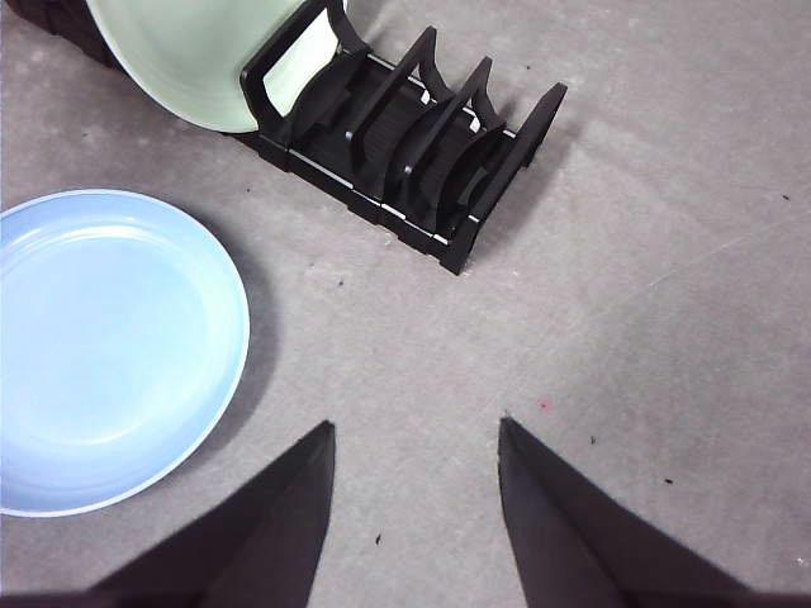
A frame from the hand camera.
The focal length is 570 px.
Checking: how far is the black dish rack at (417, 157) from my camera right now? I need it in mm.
Its depth is about 350mm.
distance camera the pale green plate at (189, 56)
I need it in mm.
Somewhere near 361mm.
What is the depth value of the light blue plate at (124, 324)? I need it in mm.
365mm from the camera.
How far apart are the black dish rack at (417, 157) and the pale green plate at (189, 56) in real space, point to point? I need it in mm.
158mm or so.
